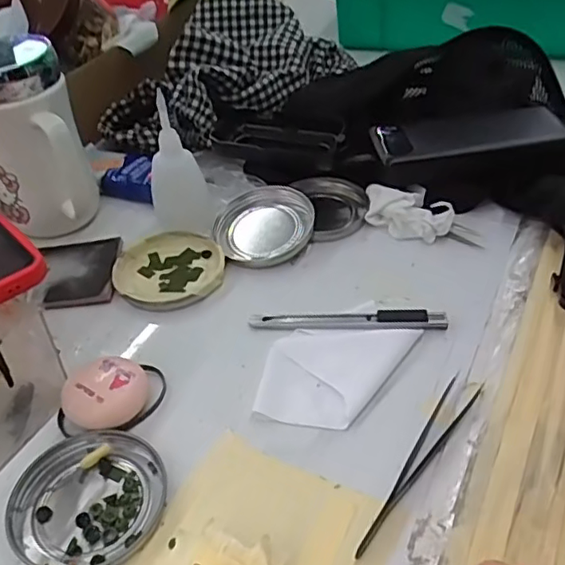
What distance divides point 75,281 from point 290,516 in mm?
242

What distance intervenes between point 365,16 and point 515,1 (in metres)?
0.171

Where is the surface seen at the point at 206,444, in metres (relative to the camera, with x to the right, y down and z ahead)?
(-0.042, 0.090, 0.335)

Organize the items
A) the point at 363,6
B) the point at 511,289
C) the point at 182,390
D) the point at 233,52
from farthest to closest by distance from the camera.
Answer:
the point at 363,6 > the point at 233,52 > the point at 511,289 > the point at 182,390

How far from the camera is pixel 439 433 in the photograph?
331mm

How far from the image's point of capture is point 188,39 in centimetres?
54.5

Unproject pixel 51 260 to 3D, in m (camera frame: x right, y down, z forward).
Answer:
(-0.177, -0.017, 0.465)

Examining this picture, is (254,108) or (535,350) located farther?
(254,108)

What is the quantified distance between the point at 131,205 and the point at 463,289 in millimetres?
284

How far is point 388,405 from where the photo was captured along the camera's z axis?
0.347 meters

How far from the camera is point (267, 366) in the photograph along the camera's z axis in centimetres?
37.2

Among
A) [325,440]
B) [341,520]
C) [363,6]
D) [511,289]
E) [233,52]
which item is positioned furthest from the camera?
[363,6]

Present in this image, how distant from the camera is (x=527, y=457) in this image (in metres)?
0.313

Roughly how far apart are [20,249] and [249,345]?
0.486 feet

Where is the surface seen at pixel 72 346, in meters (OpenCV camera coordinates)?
(-0.141, 0.043, 0.404)

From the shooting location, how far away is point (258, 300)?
41.8 centimetres

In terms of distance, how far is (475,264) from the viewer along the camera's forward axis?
0.438m

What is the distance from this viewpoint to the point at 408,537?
0.290 metres

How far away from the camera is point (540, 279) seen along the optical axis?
41.4 centimetres

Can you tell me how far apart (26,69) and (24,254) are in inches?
6.35

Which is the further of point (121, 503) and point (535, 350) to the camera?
point (535, 350)

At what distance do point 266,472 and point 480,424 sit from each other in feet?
0.396
